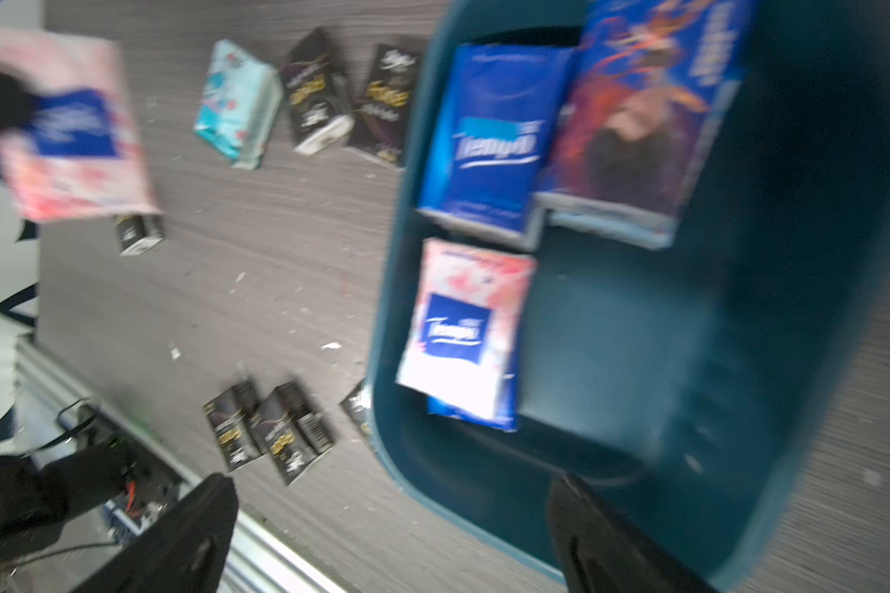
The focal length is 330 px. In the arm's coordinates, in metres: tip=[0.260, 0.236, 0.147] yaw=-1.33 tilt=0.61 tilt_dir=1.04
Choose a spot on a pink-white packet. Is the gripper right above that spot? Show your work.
Pink-white packet: pixel (70, 161)
Where the gripper would land: (471, 401)
Gap right in the picture ~ -0.171 m
Gap up in the picture ~ 0.106 m
Picture right, in the arm's axes = (cos(yaw), sin(yaw)) = (cos(-1.33), sin(-1.33)) = (0.238, -0.971)
Picture up, in the arm's axes = (-sin(yaw), cos(yaw)) = (0.971, 0.238)
Move = gap right * picture right + gap up * picture up = -0.171 * (0.238, -0.971) + 0.106 * (0.971, 0.238) = (0.062, 0.191) m
Goal = tip + move = (0.260, 0.236) + (0.062, 0.191) = (0.322, 0.427) m
Distance to move = sqrt(0.062**2 + 0.191**2) = 0.201 m
Lined up (within 0.02 m)? 0.201 >= 0.02, so no
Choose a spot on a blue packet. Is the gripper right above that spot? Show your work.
Blue packet: pixel (506, 87)
Where the gripper would land: (471, 401)
Gap right in the picture ~ 0.014 m
Gap up in the picture ~ 0.134 m
Picture right, in the arm's axes = (cos(yaw), sin(yaw)) = (cos(-1.33), sin(-1.33)) = (0.238, -0.971)
Picture up, in the arm's axes = (-sin(yaw), cos(yaw)) = (0.971, 0.238)
Move = gap right * picture right + gap up * picture up = 0.014 * (0.238, -0.971) + 0.134 * (0.971, 0.238) = (0.133, 0.018) m
Goal = tip + move = (0.260, 0.236) + (0.133, 0.018) = (0.393, 0.254) m
Distance to move = sqrt(0.133**2 + 0.018**2) = 0.134 m
Lined up (within 0.02 m)? 0.134 >= 0.02, so no
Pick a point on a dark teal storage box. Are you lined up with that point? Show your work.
Dark teal storage box: pixel (687, 349)
Where the gripper would land: (471, 401)
Gap right in the picture ~ 0.097 m
Gap up in the picture ~ 0.023 m
Picture right, in the arm's axes = (cos(yaw), sin(yaw)) = (cos(-1.33), sin(-1.33)) = (0.238, -0.971)
Picture up, in the arm's axes = (-sin(yaw), cos(yaw)) = (0.971, 0.238)
Move = gap right * picture right + gap up * picture up = 0.097 * (0.238, -0.971) + 0.023 * (0.971, 0.238) = (0.045, -0.089) m
Goal = tip + move = (0.260, 0.236) + (0.045, -0.089) = (0.305, 0.147) m
Distance to move = sqrt(0.045**2 + (-0.089)**2) = 0.100 m
Lined up (within 0.02 m)? 0.100 >= 0.02, so no
